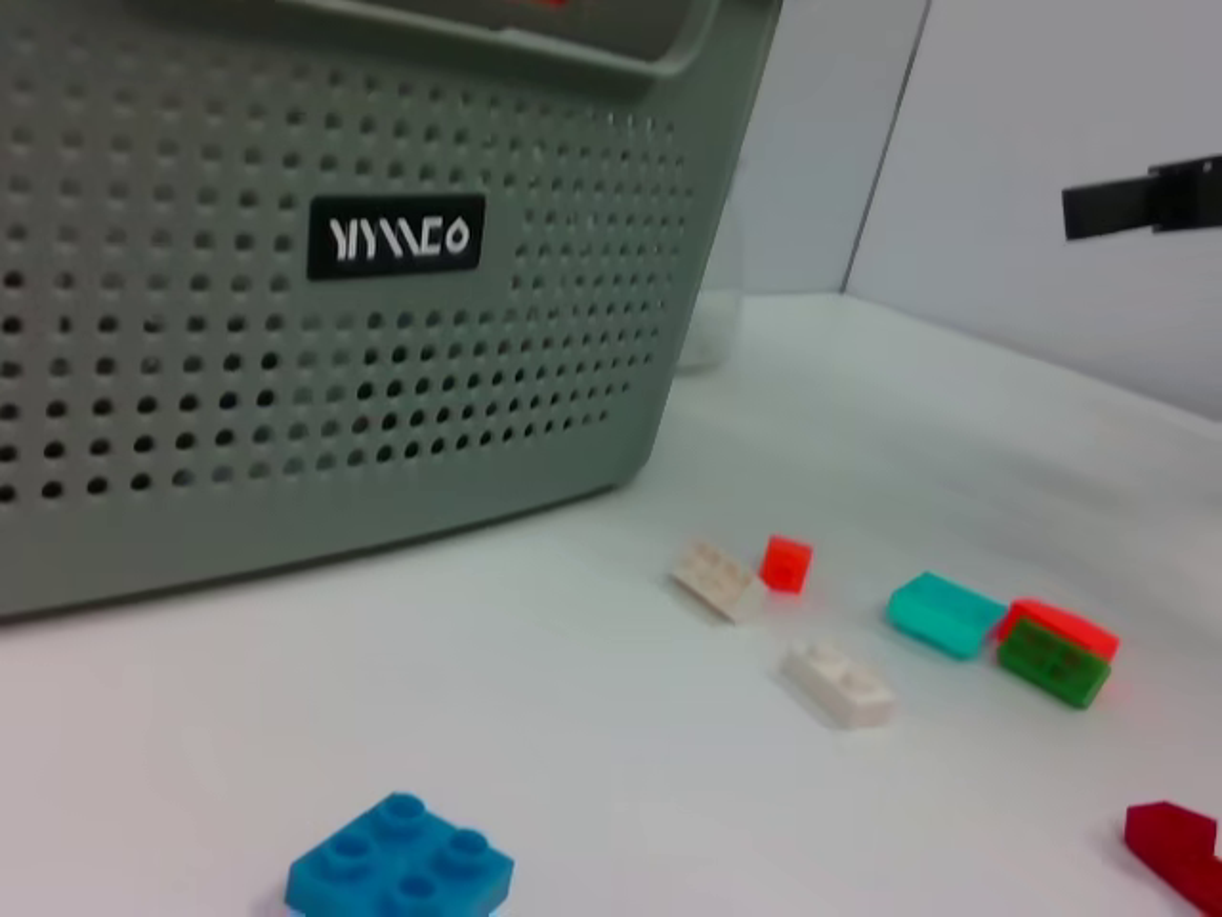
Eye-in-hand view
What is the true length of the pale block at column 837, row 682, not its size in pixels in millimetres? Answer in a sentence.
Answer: It comes to about 33 millimeters.
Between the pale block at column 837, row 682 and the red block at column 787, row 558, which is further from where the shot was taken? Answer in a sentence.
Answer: The red block is further.
